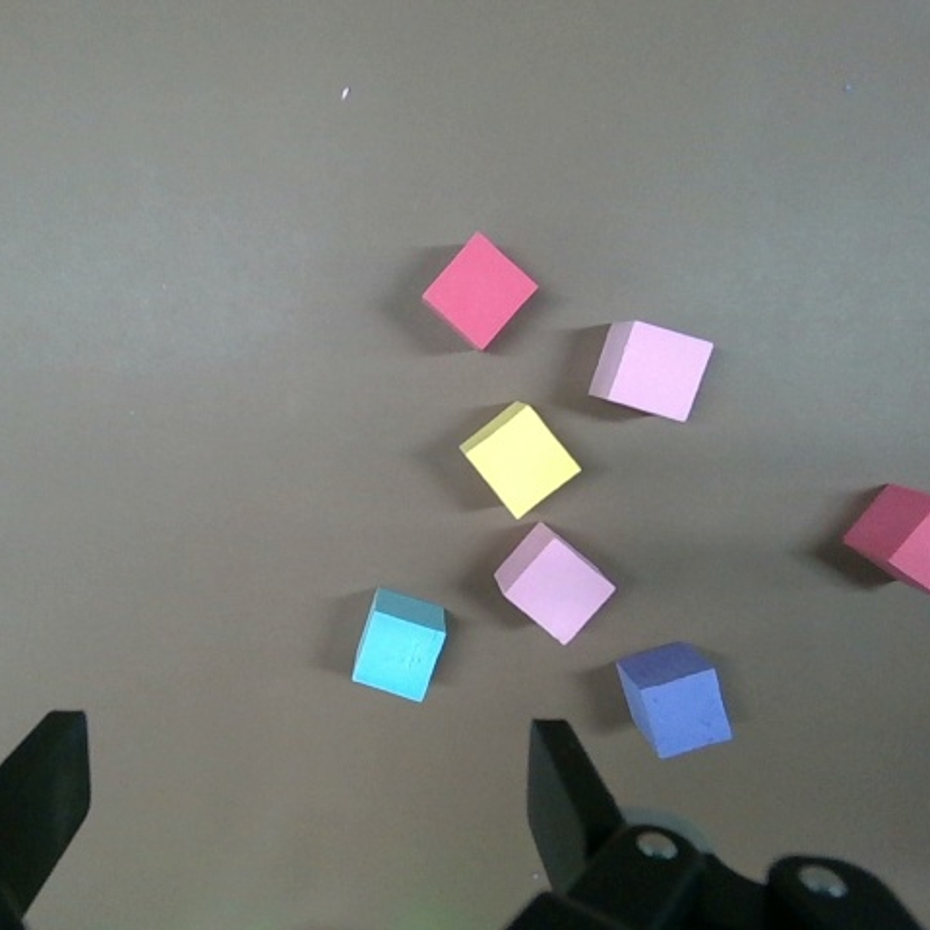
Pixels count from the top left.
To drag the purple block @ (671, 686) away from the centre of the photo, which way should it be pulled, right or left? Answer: right
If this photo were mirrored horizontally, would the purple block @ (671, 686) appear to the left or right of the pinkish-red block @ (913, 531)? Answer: right
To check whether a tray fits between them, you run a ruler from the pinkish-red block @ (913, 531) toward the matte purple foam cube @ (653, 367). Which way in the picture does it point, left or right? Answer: left
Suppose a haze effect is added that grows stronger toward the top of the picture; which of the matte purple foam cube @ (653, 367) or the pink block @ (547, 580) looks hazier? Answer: the matte purple foam cube
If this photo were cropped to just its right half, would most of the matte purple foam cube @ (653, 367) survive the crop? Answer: yes
